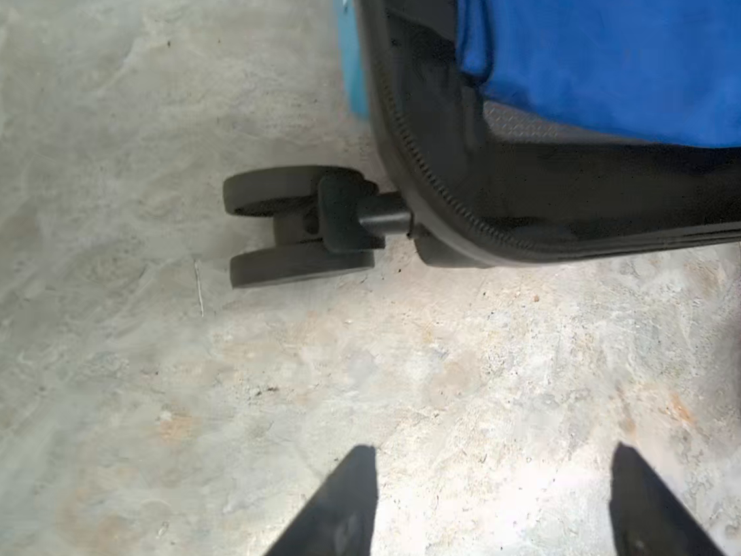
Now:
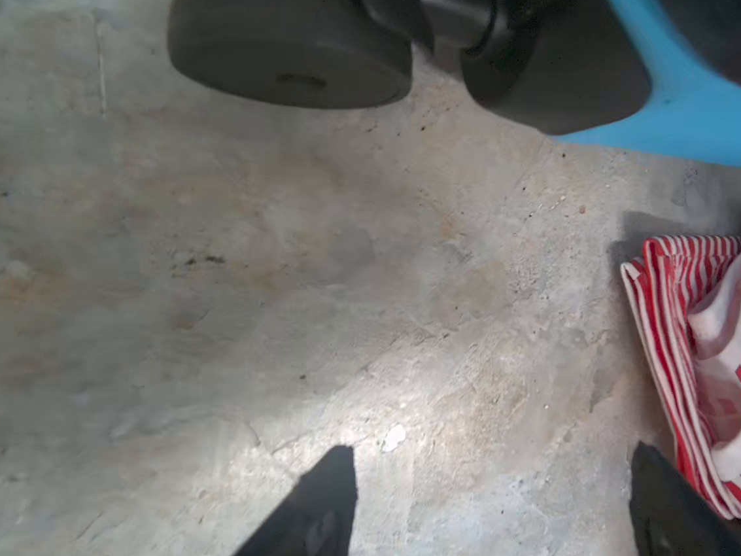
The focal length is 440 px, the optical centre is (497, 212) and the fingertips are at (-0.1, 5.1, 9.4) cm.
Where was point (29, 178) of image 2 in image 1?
[167, 361]
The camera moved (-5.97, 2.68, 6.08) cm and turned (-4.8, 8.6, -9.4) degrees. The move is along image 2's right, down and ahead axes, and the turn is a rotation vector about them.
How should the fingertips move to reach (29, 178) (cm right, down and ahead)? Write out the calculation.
In image 1: (167, 361)
Lens distortion: small, but non-square pixels can throw off triangulation
Depth: about 10.9 cm
Right of the camera = (x - centre x) * depth / focal length = (29 - 497) * 10.9 / 440 = -11.6 cm
Down from the camera = (y - centre y) * depth / focal length = (178 - 212) * 10.9 / 440 = -0.8 cm
Offset = (right, down, depth) - fingertips = (-11.6, -0.8, 10.9) - (-0.1, 5.1, 9.4) = (-11.5, -5.9, 1.5) cm
Would the fingertips close on that exact spot? no
